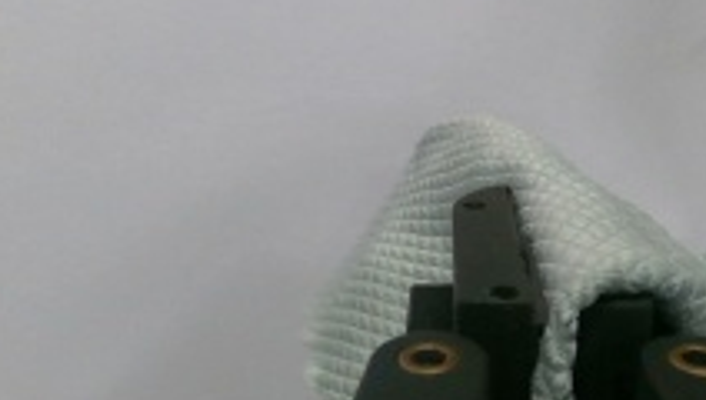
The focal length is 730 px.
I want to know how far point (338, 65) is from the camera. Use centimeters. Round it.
about 26 cm
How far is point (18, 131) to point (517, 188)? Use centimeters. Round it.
about 19 cm
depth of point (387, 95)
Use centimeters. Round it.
about 25 cm
